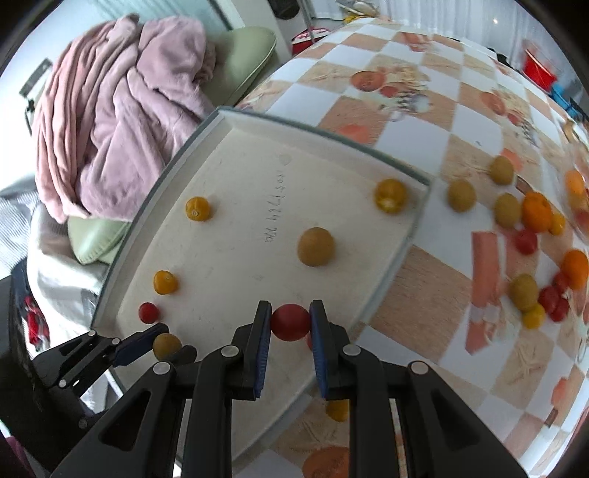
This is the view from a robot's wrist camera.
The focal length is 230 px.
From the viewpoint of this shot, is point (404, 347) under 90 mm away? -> No
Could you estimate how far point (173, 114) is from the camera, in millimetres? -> Approximately 376 mm
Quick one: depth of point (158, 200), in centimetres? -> Approximately 19.7 cm
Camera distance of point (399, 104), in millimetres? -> Approximately 183 mm
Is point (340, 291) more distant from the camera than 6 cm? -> Yes
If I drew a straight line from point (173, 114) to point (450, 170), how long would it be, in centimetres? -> Approximately 50.2 cm
